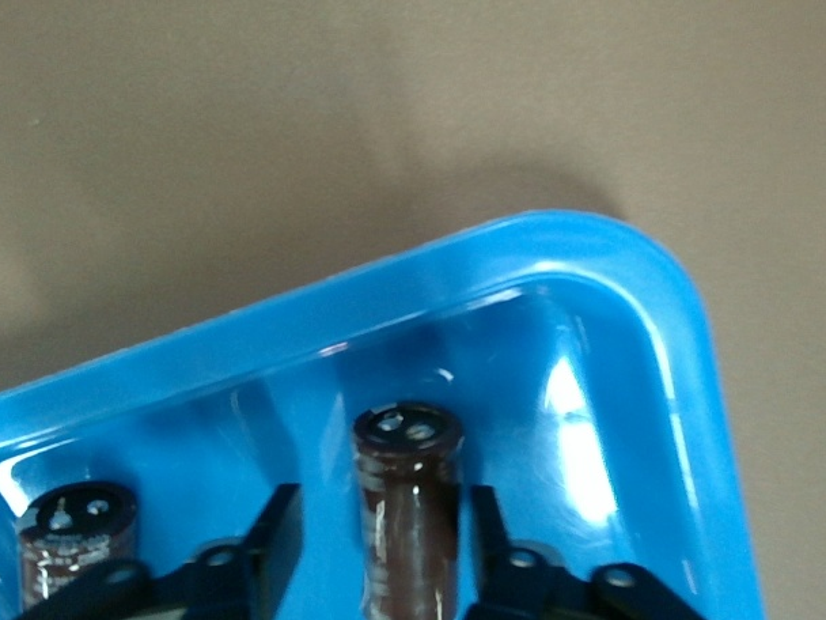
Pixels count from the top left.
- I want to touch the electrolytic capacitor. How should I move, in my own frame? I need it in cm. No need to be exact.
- Right by 1 centimetre, up by 2 centimetres and back by 3 centimetres
